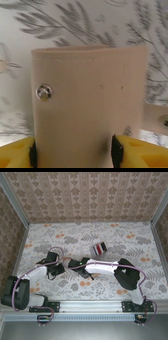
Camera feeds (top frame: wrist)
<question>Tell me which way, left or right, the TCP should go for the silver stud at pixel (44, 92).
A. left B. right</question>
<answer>A</answer>
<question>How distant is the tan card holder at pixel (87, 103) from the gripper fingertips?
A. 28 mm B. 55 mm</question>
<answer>A</answer>
